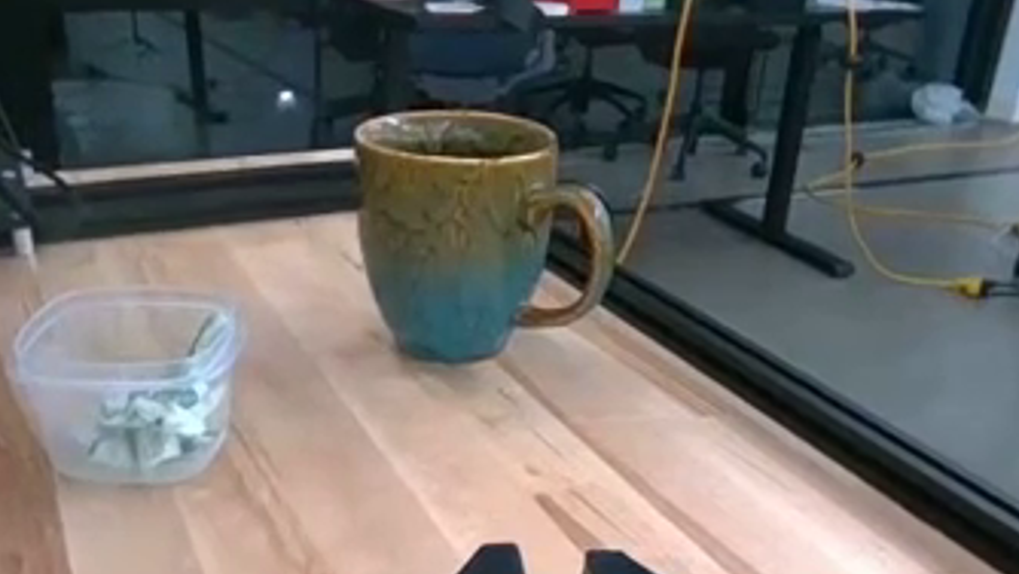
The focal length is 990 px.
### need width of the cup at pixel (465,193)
About 122 millimetres.

